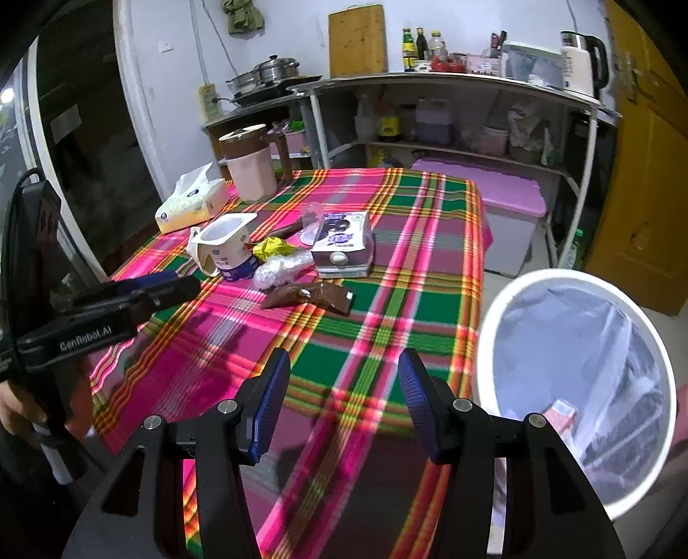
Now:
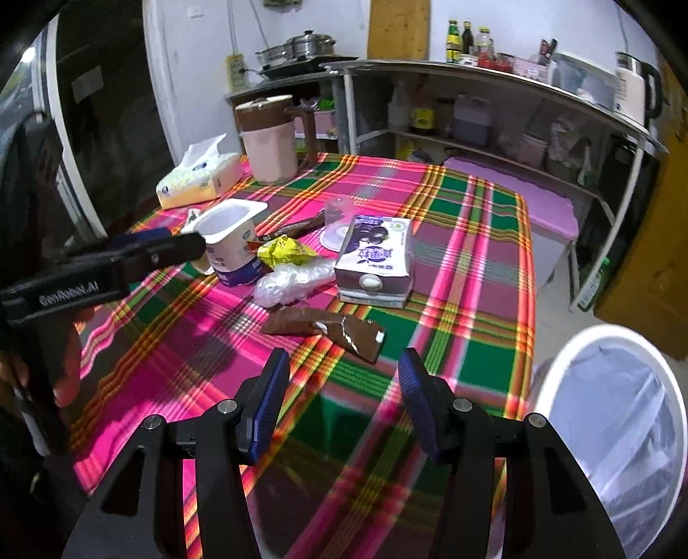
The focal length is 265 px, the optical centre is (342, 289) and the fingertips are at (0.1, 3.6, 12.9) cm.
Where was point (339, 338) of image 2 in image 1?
[320, 300]
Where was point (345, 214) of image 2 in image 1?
[318, 217]
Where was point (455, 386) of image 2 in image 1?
[412, 323]
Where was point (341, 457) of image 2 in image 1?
[329, 382]
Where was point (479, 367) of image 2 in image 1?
[431, 309]
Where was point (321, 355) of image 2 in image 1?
[308, 316]
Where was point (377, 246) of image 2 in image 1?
[342, 233]
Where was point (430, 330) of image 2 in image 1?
[389, 289]
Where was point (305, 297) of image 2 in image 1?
[292, 280]
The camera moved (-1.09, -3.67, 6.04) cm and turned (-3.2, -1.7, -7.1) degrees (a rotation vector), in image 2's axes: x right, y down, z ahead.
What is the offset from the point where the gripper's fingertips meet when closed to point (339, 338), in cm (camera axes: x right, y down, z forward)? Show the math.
Match in image 1: (320, 300)
Lens distortion: small
Without the rotation = (320, 300) rotated by (3.2, 1.7, 7.1) degrees = (328, 283)
Parallax in y = 283 - 338 = -55 px
Pixels from centre = 283 - 289 = -6 px
Depth = (focal length × move down - pixels from centre × move ahead) / parallax = (265 × (-3.67) - (-6) × 6.04) / (-55) = (-972.55 - (-36.24)) / (-55) = -936.31 / (-55) = 17.0 cm
Right of the camera = (x - centre x) × depth / focal length = (339 - 342) × 17.0 / 265 = -0.2 cm
Down from the camera = (y - centre y) × depth / focal length = (338 - 289) × 17.0 / 265 = 3.1 cm
Offset = (right, down, depth) - fingertips = (-0.2, 3.1, 17.0) - (0.1, 3.6, 12.9) = (-0.3, -0.5, 4.1) cm
Would closing now pinch that exact spot? no
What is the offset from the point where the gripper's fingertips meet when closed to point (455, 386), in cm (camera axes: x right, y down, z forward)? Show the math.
Match in image 1: (412, 323)
Lens distortion: too large to triangulate
Estimated depth ≈ 14.6 cm
Right of the camera ≈ 7.0 cm
Down from the camera ≈ 6.0 cm
Offset = (right, down, depth) - fingertips = (7.0, 6.0, 14.6) - (0.1, 3.6, 12.9) = (6.9, 2.4, 1.7) cm
Would closing now pinch that exact spot? no
